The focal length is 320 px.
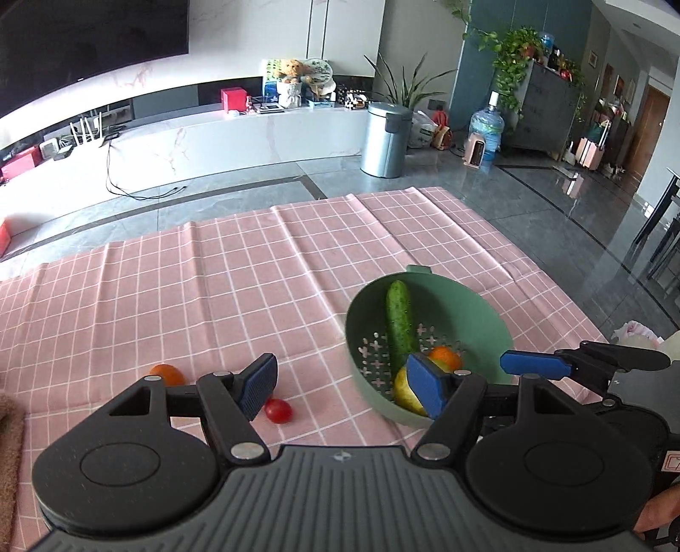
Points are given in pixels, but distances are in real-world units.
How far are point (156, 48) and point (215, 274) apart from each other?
1.464m

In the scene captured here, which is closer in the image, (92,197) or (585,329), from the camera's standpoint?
(585,329)

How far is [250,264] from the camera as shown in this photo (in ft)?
1.585

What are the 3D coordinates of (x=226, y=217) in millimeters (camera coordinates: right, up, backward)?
(-219, 124, -567)

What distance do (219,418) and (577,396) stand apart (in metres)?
0.480

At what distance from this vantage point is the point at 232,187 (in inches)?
57.39

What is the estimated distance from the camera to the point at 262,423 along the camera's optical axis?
0.307 m

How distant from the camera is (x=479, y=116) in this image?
6.711 feet

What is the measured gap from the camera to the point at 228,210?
130.7 centimetres

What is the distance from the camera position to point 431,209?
66.6cm

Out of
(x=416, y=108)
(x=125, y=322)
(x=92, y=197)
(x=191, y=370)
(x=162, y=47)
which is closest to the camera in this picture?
(x=191, y=370)

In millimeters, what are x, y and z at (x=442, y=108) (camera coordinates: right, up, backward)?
(797, 1395, -2169)

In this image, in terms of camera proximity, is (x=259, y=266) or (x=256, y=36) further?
(x=256, y=36)

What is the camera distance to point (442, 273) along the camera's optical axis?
515 mm

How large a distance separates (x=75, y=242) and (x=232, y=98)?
1.092 m

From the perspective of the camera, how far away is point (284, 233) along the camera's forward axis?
1.798ft

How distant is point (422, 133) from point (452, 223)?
173.9 cm

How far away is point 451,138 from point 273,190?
155.8 centimetres

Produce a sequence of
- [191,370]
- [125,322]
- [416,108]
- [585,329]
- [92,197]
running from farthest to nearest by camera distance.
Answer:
[416,108] → [92,197] → [585,329] → [125,322] → [191,370]

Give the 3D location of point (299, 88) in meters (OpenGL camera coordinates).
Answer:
(-0.239, 1.106, -1.550)

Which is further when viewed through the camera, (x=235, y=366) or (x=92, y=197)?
(x=92, y=197)

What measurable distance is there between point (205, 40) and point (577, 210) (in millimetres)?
2720

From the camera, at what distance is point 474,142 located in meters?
1.932
